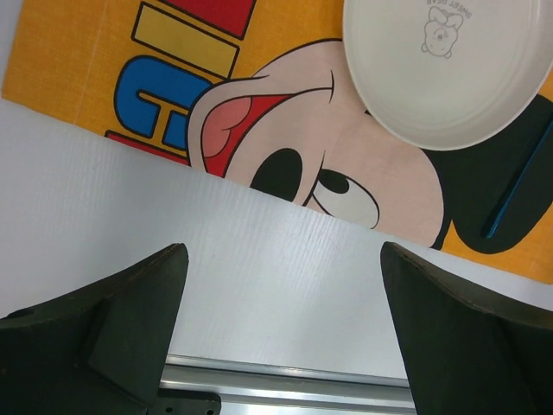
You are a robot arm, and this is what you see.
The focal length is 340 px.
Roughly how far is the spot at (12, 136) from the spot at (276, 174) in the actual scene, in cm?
Approx. 19.7 centimeters.

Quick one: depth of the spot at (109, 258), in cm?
Approx. 28.0 centimeters.

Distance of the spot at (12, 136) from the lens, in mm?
Approx. 241 millimeters.

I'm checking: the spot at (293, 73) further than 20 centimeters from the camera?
Yes.

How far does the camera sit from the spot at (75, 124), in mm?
Approx. 246 millimeters.

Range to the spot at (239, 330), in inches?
Approx. 12.8 inches.

